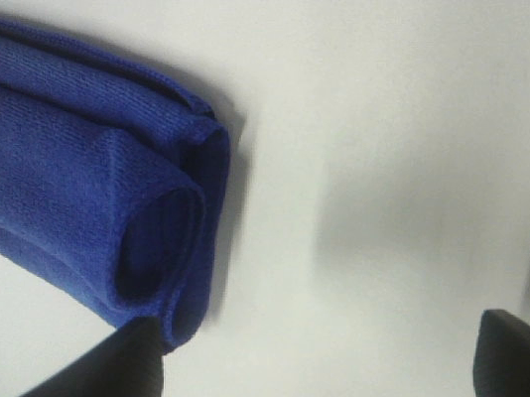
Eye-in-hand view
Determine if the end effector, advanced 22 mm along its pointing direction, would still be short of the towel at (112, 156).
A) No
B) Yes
B
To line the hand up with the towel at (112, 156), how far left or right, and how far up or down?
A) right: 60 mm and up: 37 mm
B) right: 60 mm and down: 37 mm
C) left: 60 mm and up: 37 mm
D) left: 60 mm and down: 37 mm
C
